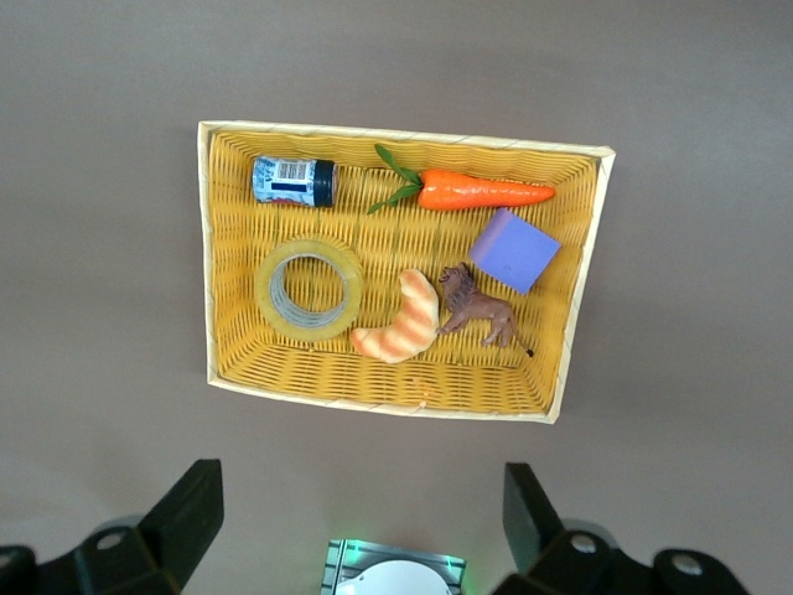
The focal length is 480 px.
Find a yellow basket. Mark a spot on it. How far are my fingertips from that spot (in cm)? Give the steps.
Where the fingertips would meet: pixel (368, 474), depth ≈ 16.4 cm
Yellow basket: pixel (461, 378), depth ≈ 56.0 cm
Forward = object depth - fingertip depth = 56.0 - 16.4 = 39.6 cm
Right of the fingertips ≈ 8.3 cm
Down from the fingertips ≈ 3.3 cm
Distance = sqrt(forward^2 + right^2 + down^2) = sqrt(39.6^2 + 8.3^2 + 3.3^2) = 40.6 cm
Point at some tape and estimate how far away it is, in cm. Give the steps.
Position in the image: (301, 325)
Edges: (254, 289), (362, 289)
Size in pixels = 362 - 254 = 108 px
True size ≈ 11.3 cm
Depth = focal length * true size / size in pixels = 480 * 11.3 / 108 = 50.2 cm
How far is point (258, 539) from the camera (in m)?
0.662
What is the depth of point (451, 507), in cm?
63.7
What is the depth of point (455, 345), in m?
0.565
